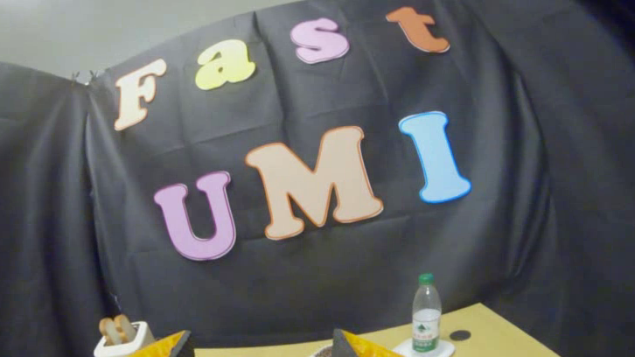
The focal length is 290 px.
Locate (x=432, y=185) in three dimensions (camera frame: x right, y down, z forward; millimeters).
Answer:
(334, 12, 788)

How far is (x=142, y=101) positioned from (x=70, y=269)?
2.577ft

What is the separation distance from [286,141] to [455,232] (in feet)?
1.90

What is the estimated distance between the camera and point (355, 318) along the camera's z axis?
29.94 inches

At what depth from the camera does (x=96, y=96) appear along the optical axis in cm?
91.0

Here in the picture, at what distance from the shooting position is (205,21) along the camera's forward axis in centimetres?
90.3

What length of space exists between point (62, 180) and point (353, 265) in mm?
1126

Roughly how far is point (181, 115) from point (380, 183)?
2.213 feet

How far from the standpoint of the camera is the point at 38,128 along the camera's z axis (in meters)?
0.72

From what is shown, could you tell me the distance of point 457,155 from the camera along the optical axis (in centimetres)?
79.1

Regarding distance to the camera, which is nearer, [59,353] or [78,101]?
[59,353]

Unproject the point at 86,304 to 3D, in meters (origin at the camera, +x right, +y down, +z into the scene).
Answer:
(-0.867, 0.516, 0.717)

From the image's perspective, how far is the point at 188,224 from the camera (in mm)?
820

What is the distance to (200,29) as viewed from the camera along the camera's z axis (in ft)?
2.95

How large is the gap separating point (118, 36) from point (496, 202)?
65.23 inches

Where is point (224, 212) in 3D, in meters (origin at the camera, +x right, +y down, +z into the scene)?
(-0.276, 0.111, 0.815)

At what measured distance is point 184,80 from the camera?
876mm

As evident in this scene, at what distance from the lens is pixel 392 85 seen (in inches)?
32.31

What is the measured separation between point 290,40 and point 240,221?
0.70 m
